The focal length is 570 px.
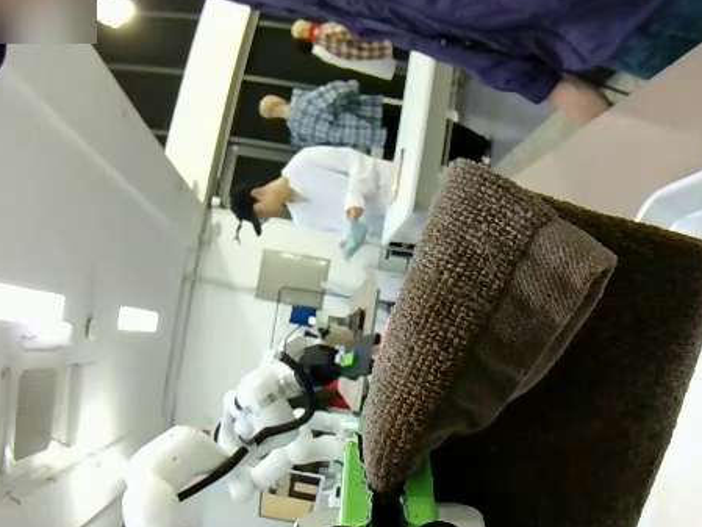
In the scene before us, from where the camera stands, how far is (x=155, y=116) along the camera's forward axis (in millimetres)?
5543

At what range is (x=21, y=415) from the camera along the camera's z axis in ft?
8.423

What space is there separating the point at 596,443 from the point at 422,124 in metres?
1.880

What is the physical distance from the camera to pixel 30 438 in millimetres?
2677

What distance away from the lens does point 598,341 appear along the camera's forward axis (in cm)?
13.2

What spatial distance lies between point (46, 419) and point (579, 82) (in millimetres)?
3178

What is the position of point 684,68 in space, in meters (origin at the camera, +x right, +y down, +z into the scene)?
(0.276, -0.168, 0.404)

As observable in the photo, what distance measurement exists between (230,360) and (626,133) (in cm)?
547.4

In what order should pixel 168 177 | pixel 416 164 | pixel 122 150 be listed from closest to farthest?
pixel 416 164 < pixel 122 150 < pixel 168 177

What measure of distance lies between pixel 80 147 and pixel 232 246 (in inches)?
114.57

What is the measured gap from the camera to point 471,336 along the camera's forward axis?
11.1 cm

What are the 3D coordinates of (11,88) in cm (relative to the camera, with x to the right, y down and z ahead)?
(-150.4, -79.9, 216.0)

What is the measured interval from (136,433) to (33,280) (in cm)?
233.1

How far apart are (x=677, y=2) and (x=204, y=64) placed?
5.865 m

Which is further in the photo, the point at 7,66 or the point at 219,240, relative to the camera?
the point at 219,240

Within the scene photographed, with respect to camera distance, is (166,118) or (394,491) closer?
(394,491)

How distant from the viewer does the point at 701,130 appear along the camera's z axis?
37.5 centimetres

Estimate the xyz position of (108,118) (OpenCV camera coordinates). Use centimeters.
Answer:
(-150.1, -91.8, 327.6)

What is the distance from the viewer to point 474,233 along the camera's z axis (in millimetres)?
111

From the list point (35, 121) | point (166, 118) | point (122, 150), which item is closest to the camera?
point (35, 121)

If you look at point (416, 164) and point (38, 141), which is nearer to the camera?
point (416, 164)

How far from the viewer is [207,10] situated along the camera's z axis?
5800mm

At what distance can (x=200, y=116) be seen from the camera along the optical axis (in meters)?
5.618
